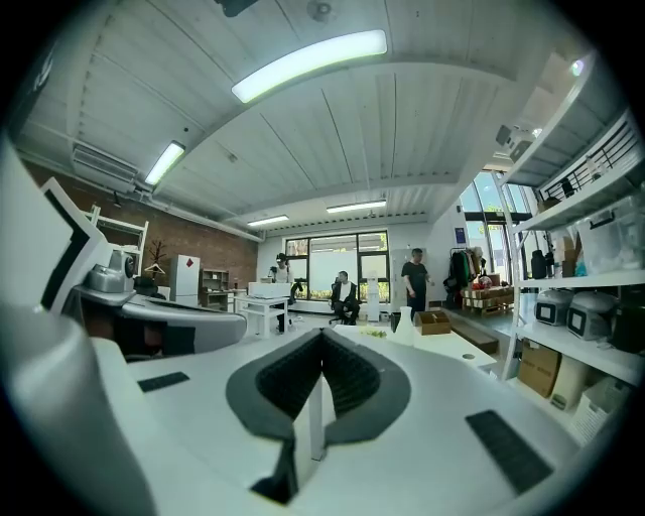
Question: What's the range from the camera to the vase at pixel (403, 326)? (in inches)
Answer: I'd say 25.9 in.

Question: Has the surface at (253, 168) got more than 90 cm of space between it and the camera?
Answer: Yes.

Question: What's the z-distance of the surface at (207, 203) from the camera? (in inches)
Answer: Around 119.8 in.

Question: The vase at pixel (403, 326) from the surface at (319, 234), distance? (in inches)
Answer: Around 170.9 in.

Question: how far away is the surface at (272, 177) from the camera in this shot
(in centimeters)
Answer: The camera is 245.1 cm from the surface at (272, 177).

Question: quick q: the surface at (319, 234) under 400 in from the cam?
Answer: Yes.

